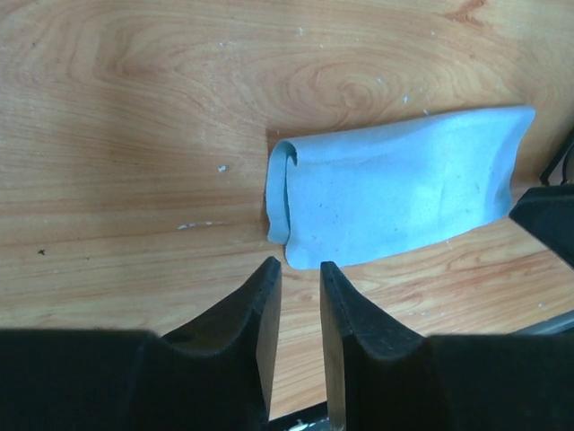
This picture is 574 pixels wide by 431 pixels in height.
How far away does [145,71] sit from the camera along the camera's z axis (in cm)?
12.0

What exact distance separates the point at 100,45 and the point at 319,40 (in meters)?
0.072

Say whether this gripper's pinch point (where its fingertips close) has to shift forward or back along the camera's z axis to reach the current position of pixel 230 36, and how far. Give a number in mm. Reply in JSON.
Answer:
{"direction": "back", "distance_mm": 22}

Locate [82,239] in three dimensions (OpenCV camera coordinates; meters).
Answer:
(-0.068, 0.008, 0.131)

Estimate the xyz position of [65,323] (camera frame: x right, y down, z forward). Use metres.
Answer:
(-0.079, 0.038, 0.139)

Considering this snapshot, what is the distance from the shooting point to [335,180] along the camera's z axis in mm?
163

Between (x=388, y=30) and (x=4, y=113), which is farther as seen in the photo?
(x=388, y=30)

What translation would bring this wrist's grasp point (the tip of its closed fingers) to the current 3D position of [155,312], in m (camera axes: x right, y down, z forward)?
(-0.056, 0.018, 0.003)

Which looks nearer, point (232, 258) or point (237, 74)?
point (237, 74)

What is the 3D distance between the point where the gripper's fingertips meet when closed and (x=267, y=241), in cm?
2.0

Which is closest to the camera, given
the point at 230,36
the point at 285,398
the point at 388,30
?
the point at 230,36

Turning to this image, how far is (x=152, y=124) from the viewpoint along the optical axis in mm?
127

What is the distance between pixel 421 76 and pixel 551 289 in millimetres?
222

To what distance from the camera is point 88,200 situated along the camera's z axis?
0.127 m

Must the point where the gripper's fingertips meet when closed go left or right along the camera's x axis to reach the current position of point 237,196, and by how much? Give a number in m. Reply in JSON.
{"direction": "left", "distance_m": 0.024}

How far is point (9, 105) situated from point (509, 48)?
0.202 metres

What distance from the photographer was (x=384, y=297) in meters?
0.206

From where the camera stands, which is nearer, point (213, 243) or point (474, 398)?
point (474, 398)

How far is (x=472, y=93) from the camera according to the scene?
7.06 inches

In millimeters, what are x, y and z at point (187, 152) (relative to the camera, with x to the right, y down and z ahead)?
(-34, -22, 135)

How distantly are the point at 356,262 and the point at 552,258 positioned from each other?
17.9 cm

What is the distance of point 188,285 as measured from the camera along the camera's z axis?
154 millimetres

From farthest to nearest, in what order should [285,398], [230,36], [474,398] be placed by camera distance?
[285,398] → [230,36] → [474,398]

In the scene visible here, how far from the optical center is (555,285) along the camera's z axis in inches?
11.30

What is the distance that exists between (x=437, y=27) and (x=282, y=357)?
165 mm

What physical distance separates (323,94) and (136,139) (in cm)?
6.9

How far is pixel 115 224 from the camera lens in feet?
0.438
